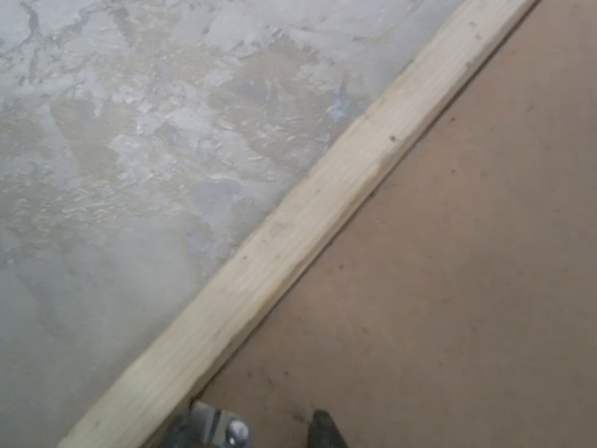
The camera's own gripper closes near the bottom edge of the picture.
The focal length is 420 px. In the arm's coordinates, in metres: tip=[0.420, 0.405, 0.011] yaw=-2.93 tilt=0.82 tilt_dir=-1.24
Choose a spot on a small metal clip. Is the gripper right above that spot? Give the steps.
Small metal clip: at (217, 426)
Where the gripper would land: (250, 437)
Gap right in the image ≈ -0.009 m
Gap up in the image ≈ 0.003 m
Image right, in the arm's axes = (cos(yaw), sin(yaw)) = (cos(-2.93), sin(-2.93)) = (-0.978, -0.210)
Image up, in the arm's axes = (-sin(yaw), cos(yaw)) = (0.210, -0.978)
Move = gap right × image right + gap up × image up = -0.009 × (-0.978, -0.210) + 0.003 × (0.210, -0.978) = (0.009, -0.001) m
Goal = tip + move = (0.420, 0.405) + (0.009, -0.001) = (0.429, 0.404) m
Length of the move = √(0.009² + (-0.001)²) = 0.009 m
Lined up (within 0.02 m)? 0.009 < 0.02, so yes
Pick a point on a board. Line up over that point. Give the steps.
Board: at (590, 227)
Where the gripper would land: (250, 437)
Gap right in the image ≈ 0.096 m
Gap up in the image ≈ 0.050 m
Image right, in the arm's axes = (cos(yaw), sin(yaw)) = (cos(-2.93), sin(-2.93)) = (-0.978, -0.210)
Image up, in the arm's axes = (-sin(yaw), cos(yaw)) = (0.210, -0.978)
Move = gap right × image right + gap up × image up = 0.096 × (-0.978, -0.210) + 0.050 × (0.210, -0.978) = (-0.083, -0.069) m
Goal = tip + move = (0.420, 0.405) + (-0.083, -0.069) = (0.337, 0.336) m
Length of the move = √((-0.083)² + (-0.069)²) = 0.108 m
Already lined up (within 0.02 m)? 0.108 ≥ 0.02, so no
